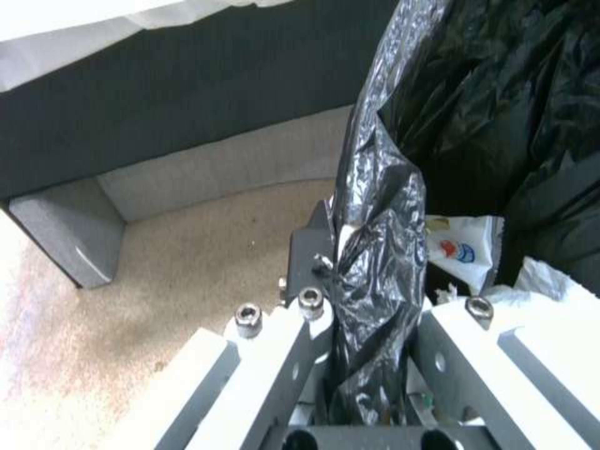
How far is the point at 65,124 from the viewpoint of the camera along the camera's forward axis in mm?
329

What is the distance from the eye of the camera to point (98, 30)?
0.25 metres

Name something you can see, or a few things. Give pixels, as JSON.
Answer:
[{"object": "crinkled black liner", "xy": [375, 250]}]

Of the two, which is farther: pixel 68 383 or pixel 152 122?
pixel 68 383

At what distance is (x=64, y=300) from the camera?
517 mm

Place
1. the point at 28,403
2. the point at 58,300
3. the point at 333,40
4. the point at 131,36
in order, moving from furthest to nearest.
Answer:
the point at 58,300 > the point at 28,403 > the point at 333,40 > the point at 131,36

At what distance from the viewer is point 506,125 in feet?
0.56

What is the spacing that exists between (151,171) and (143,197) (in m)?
0.06

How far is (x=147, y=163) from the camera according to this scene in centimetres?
51.0

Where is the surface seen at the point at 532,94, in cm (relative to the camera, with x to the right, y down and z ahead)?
(12.7, -5.3, 15.9)

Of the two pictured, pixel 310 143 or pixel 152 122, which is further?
pixel 310 143

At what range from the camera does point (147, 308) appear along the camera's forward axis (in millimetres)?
485

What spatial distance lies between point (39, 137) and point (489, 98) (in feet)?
1.42

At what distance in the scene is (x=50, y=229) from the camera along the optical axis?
1.381 ft

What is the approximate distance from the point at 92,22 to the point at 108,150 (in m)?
0.15

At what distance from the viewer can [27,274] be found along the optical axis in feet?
1.84

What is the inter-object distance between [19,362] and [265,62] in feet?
1.71

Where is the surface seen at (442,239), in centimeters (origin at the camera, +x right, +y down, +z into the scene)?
(10.2, 0.7, 21.0)
